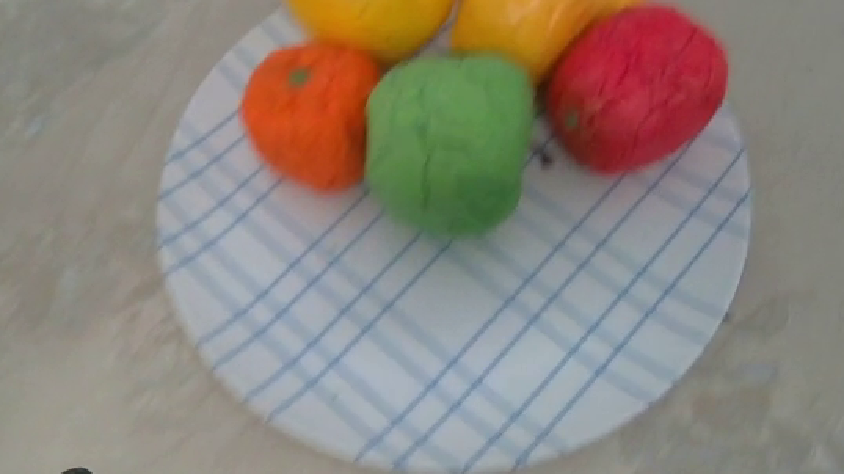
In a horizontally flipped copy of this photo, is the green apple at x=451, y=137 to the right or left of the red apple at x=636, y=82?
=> right
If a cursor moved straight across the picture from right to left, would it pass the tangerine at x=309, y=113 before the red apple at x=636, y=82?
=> no
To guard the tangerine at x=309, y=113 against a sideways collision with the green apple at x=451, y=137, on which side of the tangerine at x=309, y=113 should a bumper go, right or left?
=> right
